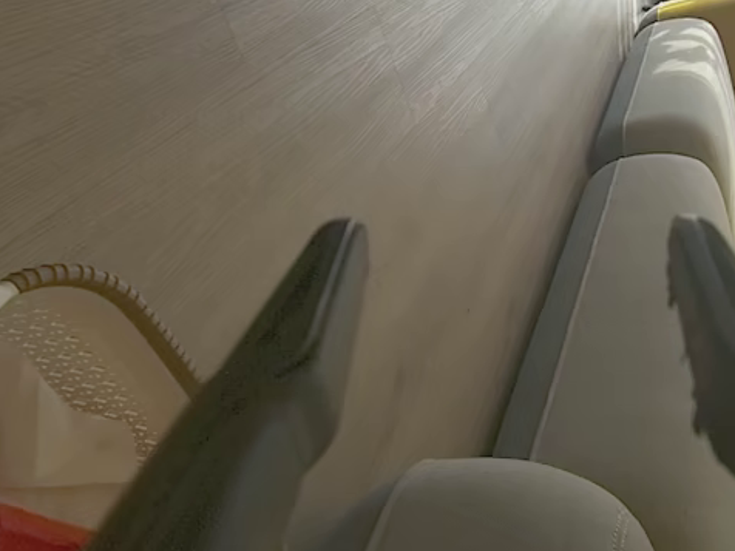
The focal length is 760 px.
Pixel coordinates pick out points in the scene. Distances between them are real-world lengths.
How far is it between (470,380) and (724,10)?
7.466 ft

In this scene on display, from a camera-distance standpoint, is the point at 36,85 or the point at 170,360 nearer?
the point at 170,360

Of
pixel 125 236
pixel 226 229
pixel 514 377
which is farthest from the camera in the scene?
pixel 514 377

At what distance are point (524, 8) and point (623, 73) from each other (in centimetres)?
85.9

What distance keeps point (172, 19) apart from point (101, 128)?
0.139 m

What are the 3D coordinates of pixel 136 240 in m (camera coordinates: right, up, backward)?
(-0.187, 0.032, -0.677)

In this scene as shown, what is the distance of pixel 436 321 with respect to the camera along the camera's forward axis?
113.6 centimetres

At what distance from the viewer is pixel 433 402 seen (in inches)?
43.50

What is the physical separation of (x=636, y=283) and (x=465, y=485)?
29.33 inches

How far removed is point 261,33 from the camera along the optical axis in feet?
2.711

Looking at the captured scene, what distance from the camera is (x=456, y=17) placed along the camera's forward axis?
1.291m

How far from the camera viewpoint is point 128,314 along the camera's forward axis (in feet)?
1.527

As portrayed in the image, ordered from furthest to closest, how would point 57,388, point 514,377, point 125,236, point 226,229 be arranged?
point 514,377 > point 226,229 > point 125,236 > point 57,388

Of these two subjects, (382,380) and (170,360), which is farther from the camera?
(382,380)

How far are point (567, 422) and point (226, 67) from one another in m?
0.706

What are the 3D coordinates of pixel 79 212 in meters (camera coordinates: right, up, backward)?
(-0.216, 0.052, -0.632)

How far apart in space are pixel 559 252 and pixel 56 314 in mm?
1367

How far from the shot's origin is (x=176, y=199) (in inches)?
28.23

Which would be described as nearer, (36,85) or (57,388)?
(57,388)

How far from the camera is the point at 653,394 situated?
1.108 meters

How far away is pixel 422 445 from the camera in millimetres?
1060

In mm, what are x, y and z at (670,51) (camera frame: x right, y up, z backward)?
(995, 737, -2316)

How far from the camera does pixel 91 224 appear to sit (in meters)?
0.641
